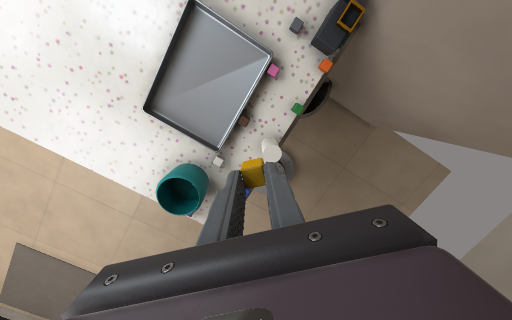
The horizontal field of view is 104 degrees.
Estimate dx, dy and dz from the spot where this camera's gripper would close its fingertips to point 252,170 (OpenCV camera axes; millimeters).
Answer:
(-2, -7, -6)

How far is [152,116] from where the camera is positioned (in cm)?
45.7

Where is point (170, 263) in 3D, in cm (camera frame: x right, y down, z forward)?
(-3.0, 3.6, 6.9)

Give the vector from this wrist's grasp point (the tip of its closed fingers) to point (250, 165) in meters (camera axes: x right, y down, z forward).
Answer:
(-0.004, -0.012, -0.003)

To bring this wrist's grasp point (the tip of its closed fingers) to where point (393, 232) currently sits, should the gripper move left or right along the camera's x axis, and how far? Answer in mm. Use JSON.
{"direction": "right", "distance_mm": 42}

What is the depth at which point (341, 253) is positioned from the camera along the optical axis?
0.056 m

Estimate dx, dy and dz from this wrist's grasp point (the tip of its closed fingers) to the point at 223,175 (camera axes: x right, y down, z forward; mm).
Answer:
(-86, 25, 350)

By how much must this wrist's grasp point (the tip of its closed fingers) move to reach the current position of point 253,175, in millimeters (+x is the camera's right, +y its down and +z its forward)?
(-1, -3, -4)

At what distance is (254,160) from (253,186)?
25 mm

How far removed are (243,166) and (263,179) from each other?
22 millimetres

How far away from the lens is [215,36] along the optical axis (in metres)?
0.434

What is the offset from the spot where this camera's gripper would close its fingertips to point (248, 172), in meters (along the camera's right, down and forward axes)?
(-0.005, -0.006, -0.005)

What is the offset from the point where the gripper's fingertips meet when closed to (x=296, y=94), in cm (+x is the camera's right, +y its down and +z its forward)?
(9.8, -17.3, 29.1)

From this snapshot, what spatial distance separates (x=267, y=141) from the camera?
46.1 cm

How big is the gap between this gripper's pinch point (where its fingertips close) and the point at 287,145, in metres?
1.278

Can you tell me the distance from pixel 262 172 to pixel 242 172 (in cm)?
1.8

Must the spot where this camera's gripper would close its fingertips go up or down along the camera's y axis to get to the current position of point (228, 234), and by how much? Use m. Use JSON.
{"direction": "down", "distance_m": 0.020}

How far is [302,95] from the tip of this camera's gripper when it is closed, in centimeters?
35.7

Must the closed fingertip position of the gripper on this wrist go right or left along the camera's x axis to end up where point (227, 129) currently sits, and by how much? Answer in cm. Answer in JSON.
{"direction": "left", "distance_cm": 6.9}

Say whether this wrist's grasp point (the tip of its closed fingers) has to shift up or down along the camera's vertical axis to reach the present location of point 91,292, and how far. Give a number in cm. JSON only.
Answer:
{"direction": "down", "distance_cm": 2.7}
